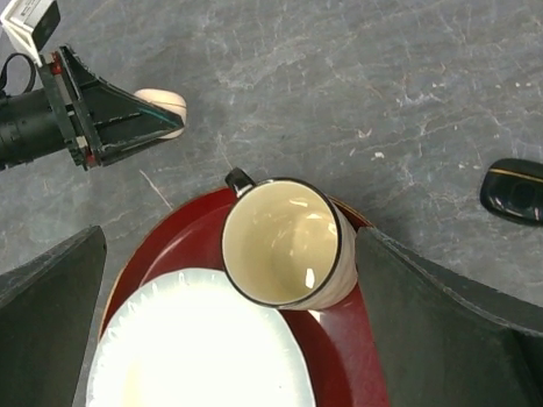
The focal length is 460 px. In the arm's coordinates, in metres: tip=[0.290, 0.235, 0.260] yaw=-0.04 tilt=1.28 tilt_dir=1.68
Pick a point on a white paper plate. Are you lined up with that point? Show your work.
White paper plate: at (199, 371)
Spot straight below the gripper: (378, 303)
Offset right in the image ≈ -0.151 m
Offset up in the image ≈ -0.048 m
Image right, in the arm's axes = (cos(yaw), sin(yaw)) = (cos(-0.04), sin(-0.04)) = (0.999, -0.040)
Image up, in the arm's axes = (-sin(yaw), cos(yaw)) = (0.040, 0.999)
Move = offset right · image right + offset up · image up = -0.151 · (0.999, -0.040) + (-0.048) · (0.040, 0.999) = (-0.153, -0.042) m
New position = tip + move = (0.290, 0.235) + (-0.153, -0.042) = (0.137, 0.193) m
Distance to move = √((-0.153)² + (-0.042)²) = 0.159 m
Lined up (within 0.02 m)? 0.159 ≥ 0.02, so no
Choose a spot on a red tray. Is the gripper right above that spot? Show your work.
Red tray: at (334, 336)
Spot straight below the gripper: (378, 303)
Offset right in the image ≈ -0.037 m
Offset up in the image ≈ -0.023 m
Image right, in the arm's axes = (cos(yaw), sin(yaw)) = (cos(-0.04), sin(-0.04)) = (0.999, -0.040)
Image up, in the arm's axes = (-sin(yaw), cos(yaw)) = (0.040, 0.999)
Move = offset right · image right + offset up · image up = -0.037 · (0.999, -0.040) + (-0.023) · (0.040, 0.999) = (-0.038, -0.021) m
New position = tip + move = (0.290, 0.235) + (-0.038, -0.021) = (0.252, 0.214) m
Distance to move = √((-0.038)² + (-0.021)²) = 0.043 m
Lined up (within 0.02 m)? 0.043 ≥ 0.02, so no
